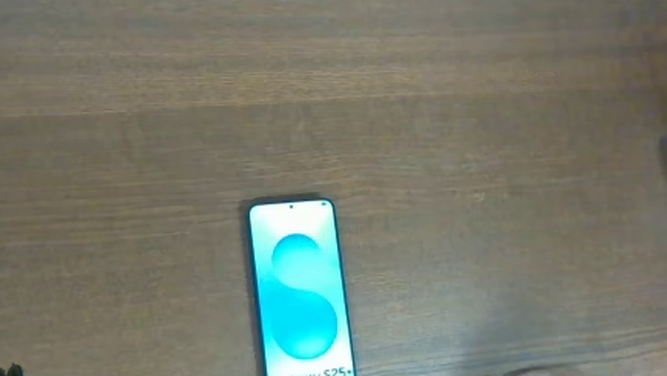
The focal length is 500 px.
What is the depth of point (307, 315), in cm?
40.7
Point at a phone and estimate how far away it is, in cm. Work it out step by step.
Location: (296, 258)
Edge pixels: (256, 302), (344, 292)
Size in pixels = sqrt((344 - 256)**2 + (302 - 292)**2) = 89 px
Physical size ~ 7.5 cm
Distance = focal length * physical size / size in pixels = 500 * 7.5 / 89 = 42.1 cm
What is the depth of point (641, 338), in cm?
48.4
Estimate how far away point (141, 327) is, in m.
0.39
